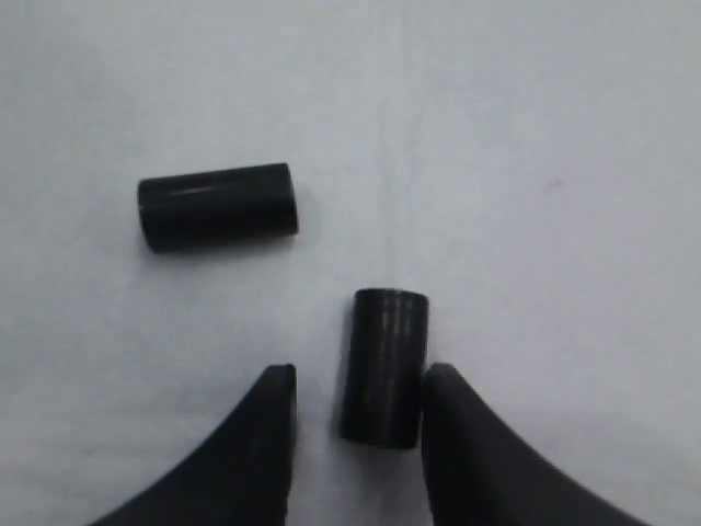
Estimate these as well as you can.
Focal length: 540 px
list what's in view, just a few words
two black cylinders, dark gripper fingers, pale surface
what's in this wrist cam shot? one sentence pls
Two short black cylinders lie on a pale, whitish-grey surface, one of them between the dark gripper fingertips.
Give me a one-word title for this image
Cylinders
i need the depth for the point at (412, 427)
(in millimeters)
Approximately 120 millimetres.
